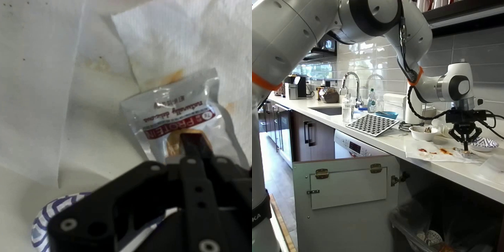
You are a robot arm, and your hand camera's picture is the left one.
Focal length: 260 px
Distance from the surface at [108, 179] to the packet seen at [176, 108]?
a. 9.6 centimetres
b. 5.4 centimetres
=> a
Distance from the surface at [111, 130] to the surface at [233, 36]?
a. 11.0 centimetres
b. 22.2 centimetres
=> a
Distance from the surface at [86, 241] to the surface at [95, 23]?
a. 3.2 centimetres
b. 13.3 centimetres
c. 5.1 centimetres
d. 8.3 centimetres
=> b
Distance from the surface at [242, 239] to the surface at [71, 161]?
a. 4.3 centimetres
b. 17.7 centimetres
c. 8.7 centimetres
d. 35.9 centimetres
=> b
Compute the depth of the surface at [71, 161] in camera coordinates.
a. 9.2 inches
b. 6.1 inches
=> a
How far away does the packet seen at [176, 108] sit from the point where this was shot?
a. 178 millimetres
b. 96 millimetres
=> a
